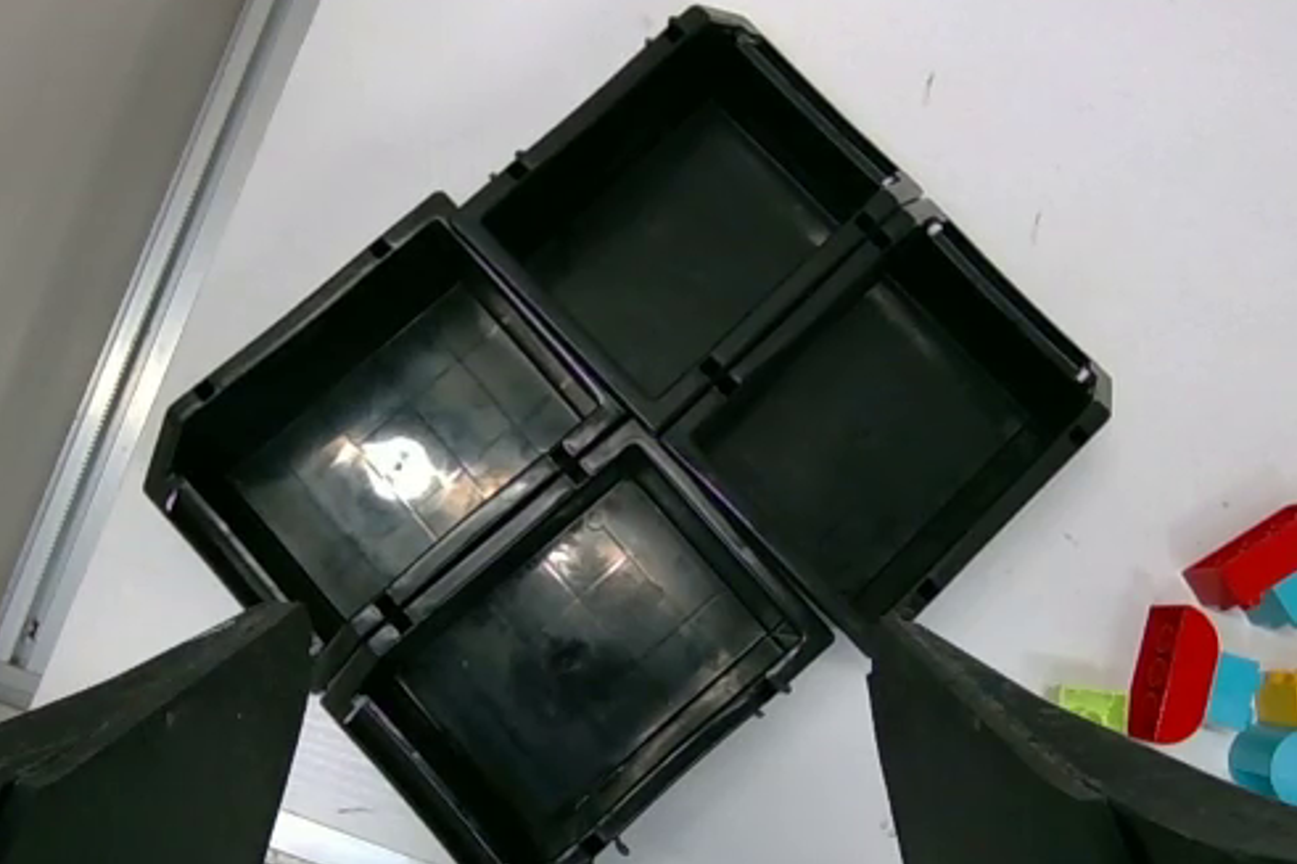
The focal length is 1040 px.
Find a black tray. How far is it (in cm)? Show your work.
Position in the image: (640, 421)
Endpoints: (322, 693), (926, 196)
Size in pixels = √((926 - 322)² + (693 - 196)²) = 782 px
True size ≈ 33.1 cm
Distance from the camera = focal length × true size / size in pixels = 1040 × 33.1 / 782 = 44.0 cm
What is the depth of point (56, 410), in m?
0.50
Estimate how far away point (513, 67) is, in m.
0.51
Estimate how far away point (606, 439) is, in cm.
40.9
